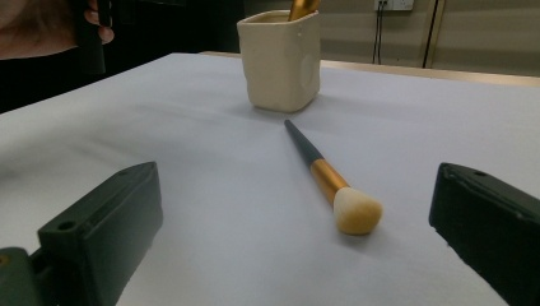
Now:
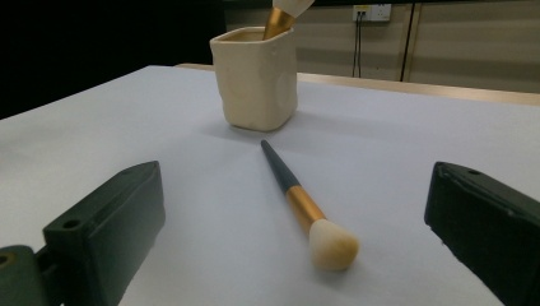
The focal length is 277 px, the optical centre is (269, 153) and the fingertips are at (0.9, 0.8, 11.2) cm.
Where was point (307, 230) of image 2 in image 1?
[331, 197]
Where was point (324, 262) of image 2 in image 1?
[349, 224]
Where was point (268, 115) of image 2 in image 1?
[291, 96]
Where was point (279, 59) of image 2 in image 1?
[304, 40]
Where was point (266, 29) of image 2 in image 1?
[292, 12]
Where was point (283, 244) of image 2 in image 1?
[308, 210]
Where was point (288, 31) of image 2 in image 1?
[313, 13]
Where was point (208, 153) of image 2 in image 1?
[233, 132]
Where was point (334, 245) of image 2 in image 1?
[359, 209]
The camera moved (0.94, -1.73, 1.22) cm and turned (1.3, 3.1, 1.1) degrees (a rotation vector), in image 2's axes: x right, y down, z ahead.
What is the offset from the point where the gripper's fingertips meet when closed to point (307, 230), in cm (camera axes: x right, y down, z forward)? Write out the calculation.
In image 1: (331, 197)
Lens distortion: small
With the camera's turn undone = (331, 197) rotated by (-1.3, -3.1, -1.1) degrees = (317, 202)
Disparity in y = 202 - 230 = -28 px
Pixels from centre = 202 - 153 = 49 px
Depth = (focal length * move down - pixels from centre * move ahead) / disparity = (277 * (-1.73) - 49 * 1.22) / (-28) = (-479.21 - 59.78) / (-28) = -538.99 / (-28) = 19.2 cm
Right of the camera = (x - centre x) * depth / focal length = (307 - 269) * 19.2 / 277 = 2.6 cm
Down from the camera = (y - centre y) * depth / focal length = (230 - 153) * 19.2 / 277 = 5.3 cm
From the fingertips = (right, down, depth) - fingertips = (2.6, 5.3, 19.2) - (0.9, 0.8, 11.2) = (1.7, 4.5, 8.0) cm
Is that point where the fingertips would close? no
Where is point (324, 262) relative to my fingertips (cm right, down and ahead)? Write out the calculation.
In image 1: (349, 224)
Lens distortion: small
With the camera's turn undone = (349, 224) rotated by (-1.3, -3.1, -1.1) degrees = (335, 228)
Disparity in y = 228 - 262 = -34 px
Pixels from centre = 228 - 153 = 75 px
Depth = (focal length * move down - pixels from centre * move ahead) / disparity = (277 * (-1.73) - 75 * 1.22) / (-34) = (-479.21 - 91.5) / (-34) = -570.71 / (-34) = 16.8 cm
Right of the camera = (x - centre x) * depth / focal length = (324 - 269) * 16.8 / 277 = 3.3 cm
Down from the camera = (y - centre y) * depth / focal length = (262 - 153) * 16.8 / 277 = 6.6 cm
From the fingertips = (right, down, depth) - fingertips = (3.3, 6.6, 16.8) - (0.9, 0.8, 11.2) = (2.4, 5.8, 5.6) cm
Is that point where the fingertips would close? no
